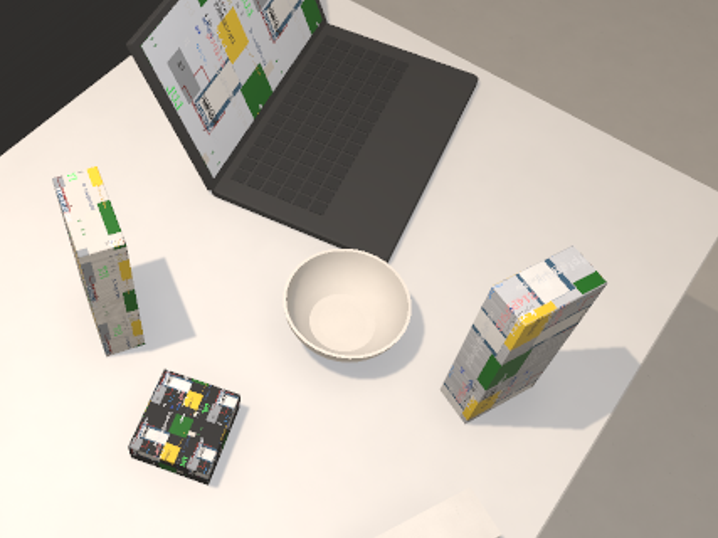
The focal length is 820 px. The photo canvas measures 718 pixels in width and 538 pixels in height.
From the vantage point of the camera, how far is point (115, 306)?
0.709 metres

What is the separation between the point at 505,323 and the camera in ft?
2.143

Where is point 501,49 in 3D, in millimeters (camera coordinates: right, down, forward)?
(339, -527, 2042)

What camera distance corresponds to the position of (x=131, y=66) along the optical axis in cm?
99.1

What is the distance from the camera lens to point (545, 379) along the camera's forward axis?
825 millimetres

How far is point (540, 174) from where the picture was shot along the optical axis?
973 millimetres

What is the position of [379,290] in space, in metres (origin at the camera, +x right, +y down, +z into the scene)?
(0.019, 0.021, 0.834)

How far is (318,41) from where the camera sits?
3.399 feet

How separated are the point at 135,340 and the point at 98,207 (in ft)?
0.539

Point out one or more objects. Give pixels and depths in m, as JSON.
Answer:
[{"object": "box", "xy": [185, 426], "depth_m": 0.715}]

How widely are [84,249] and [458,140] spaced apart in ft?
1.651

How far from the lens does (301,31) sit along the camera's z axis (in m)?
1.007

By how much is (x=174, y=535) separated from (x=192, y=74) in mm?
455

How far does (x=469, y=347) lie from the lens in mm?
716
